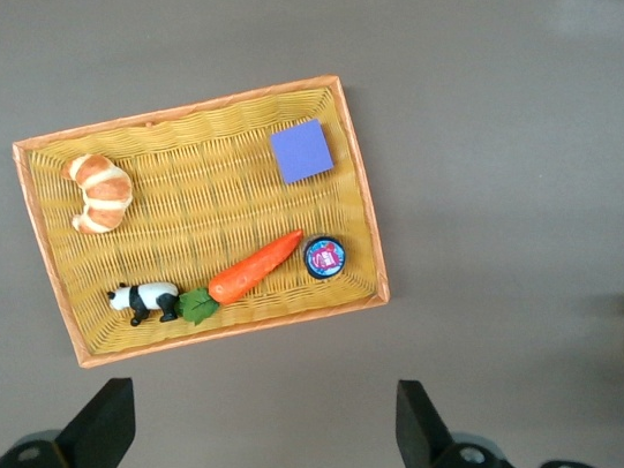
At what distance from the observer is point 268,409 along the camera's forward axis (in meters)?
0.615

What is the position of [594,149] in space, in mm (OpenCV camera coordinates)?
(385, -116, 623)

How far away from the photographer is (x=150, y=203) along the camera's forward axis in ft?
1.913

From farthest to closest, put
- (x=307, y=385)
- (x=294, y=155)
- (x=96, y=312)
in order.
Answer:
(x=307, y=385)
(x=96, y=312)
(x=294, y=155)

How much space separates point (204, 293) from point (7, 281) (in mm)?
271

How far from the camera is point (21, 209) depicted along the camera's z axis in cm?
57.3

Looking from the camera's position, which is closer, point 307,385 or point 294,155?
point 294,155

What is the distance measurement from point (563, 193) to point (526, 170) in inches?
2.44

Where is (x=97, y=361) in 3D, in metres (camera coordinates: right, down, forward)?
(-0.264, 0.157, 0.536)

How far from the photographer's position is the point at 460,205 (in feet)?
2.021

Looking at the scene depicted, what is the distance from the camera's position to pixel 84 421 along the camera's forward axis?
119mm

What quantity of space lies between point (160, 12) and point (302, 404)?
555mm

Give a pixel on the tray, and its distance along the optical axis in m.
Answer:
(210, 193), 0.588 m

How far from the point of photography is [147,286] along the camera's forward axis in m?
0.571

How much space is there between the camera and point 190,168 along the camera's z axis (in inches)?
22.95

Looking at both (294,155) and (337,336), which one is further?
(337,336)

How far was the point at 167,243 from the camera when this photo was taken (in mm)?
589

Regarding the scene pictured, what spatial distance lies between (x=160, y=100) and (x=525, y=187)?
502mm
